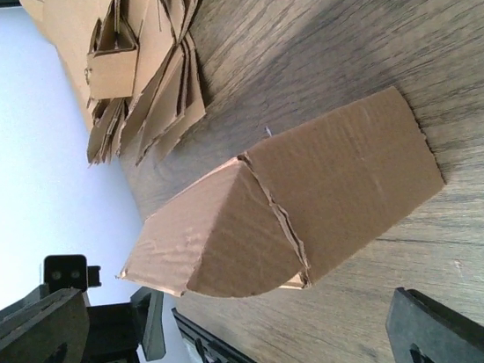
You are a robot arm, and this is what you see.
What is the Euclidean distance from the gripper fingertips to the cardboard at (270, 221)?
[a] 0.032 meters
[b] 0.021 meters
a
